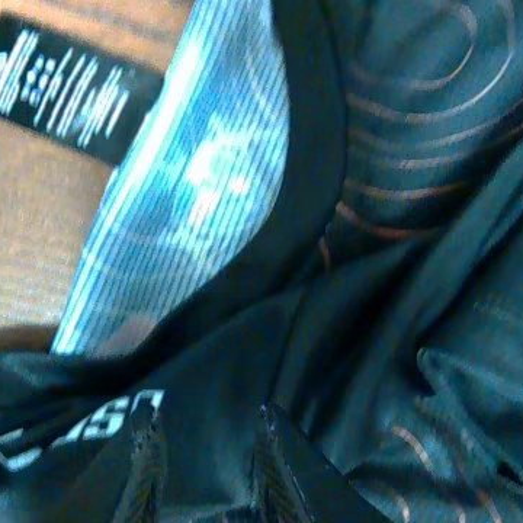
1. Left or right: where is the black neck label at <54, 87> relative to the jaws?
left
2. How far ahead of the fingertips is the black neck label at <54, 87>, measured along the gripper's pointing direction?
roughly 7.2 cm
3. To point the jaws dead-on at the jersey at <468, 292>, how much should they move horizontally and vertically in the tool frame?
right 7.1 cm; up 0.9 cm
4. Estimate how much forward motion is left before the fingertips draw level with the jersey at <468, 292>.
roughly 4.0 cm
5. Which direction along the image's vertical axis must the gripper shift to point at the black neck label at <54, 87>?
up
